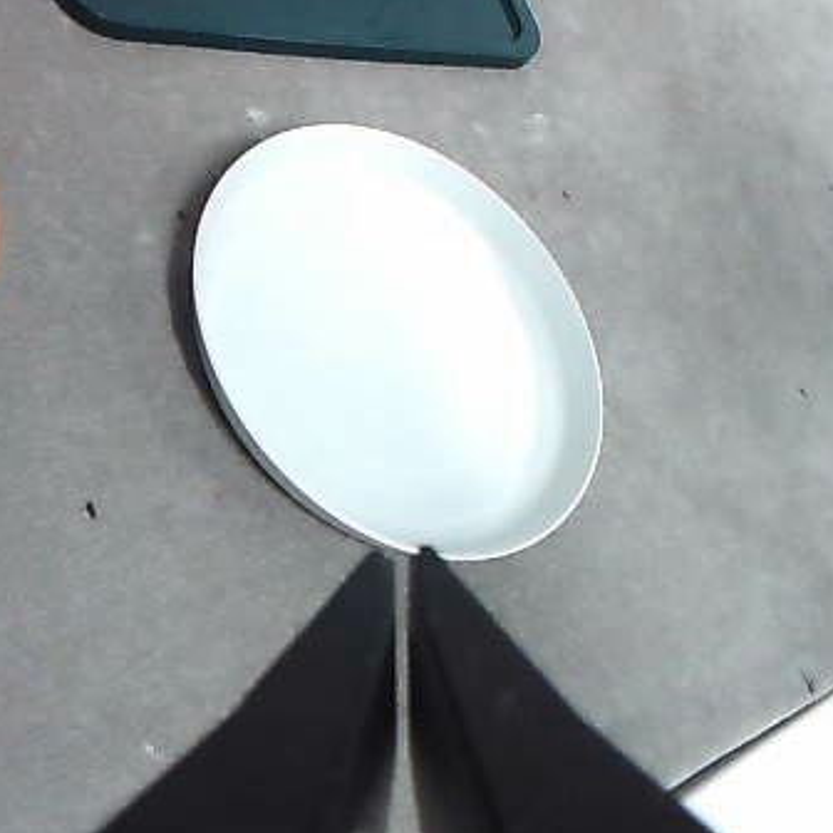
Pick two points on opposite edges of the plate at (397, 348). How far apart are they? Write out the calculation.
Actual span ≈ 18.6 cm
Edges: (226, 176), (566, 516)
Span in pixels = √((566 - 226)² + (516 - 176)²) = 481 px
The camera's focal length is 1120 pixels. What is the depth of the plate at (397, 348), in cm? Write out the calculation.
Distance from the camera = focal length × actual span / span in pixels = 1120 × 18.6 / 481 = 43.3 cm
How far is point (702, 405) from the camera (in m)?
0.543
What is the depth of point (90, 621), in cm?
33.1
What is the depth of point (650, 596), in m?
0.463
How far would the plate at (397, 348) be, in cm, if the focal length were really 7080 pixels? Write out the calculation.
Distance from the camera = focal length × actual span / span in pixels = 7080 × 18.6 / 481 = 273.8 cm
